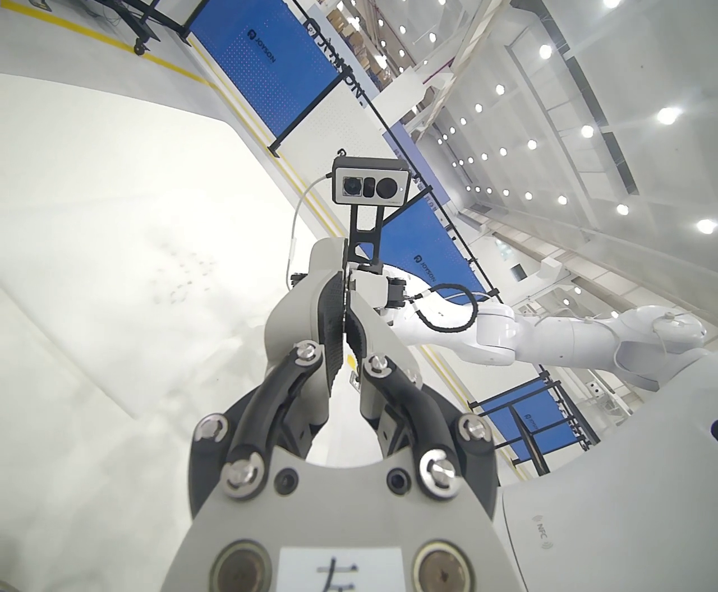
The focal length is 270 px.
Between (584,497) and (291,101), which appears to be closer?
(584,497)

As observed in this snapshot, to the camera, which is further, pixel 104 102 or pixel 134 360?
pixel 104 102

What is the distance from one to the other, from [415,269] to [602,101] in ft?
16.418

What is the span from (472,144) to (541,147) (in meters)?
1.949

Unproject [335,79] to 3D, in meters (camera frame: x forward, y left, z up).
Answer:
(2.578, 0.137, 2.164)

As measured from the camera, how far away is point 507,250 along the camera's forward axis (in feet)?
21.343

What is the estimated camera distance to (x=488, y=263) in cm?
662.2

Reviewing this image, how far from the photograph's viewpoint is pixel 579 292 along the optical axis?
5689 mm

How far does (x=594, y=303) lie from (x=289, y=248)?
7.214 m

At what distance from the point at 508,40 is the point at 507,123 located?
1627 millimetres

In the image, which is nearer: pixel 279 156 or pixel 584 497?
pixel 584 497

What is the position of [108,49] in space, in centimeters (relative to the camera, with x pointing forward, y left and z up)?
(156.2, 159.6, 164.5)

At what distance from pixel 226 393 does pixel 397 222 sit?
310.1 centimetres

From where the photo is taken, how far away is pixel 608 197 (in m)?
5.063

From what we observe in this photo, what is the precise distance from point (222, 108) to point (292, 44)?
0.925 m

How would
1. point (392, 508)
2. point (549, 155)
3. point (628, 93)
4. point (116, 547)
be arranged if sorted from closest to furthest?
point (392, 508)
point (116, 547)
point (628, 93)
point (549, 155)

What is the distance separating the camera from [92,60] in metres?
1.396

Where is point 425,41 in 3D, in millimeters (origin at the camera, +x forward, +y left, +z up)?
(6494, -1946, 6553)

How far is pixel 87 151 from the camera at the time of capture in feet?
0.927

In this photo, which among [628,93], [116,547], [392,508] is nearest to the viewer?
[392,508]

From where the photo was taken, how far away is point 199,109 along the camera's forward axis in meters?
2.175

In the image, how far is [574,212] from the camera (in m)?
5.998

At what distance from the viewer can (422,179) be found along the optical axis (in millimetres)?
2923
